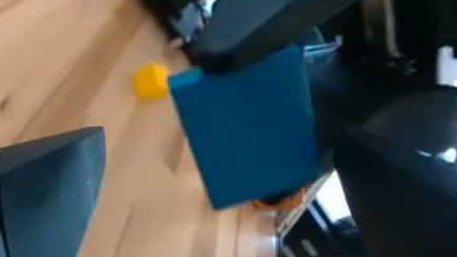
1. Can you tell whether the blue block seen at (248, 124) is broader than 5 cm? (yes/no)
No
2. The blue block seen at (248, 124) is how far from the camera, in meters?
Approx. 0.10 m
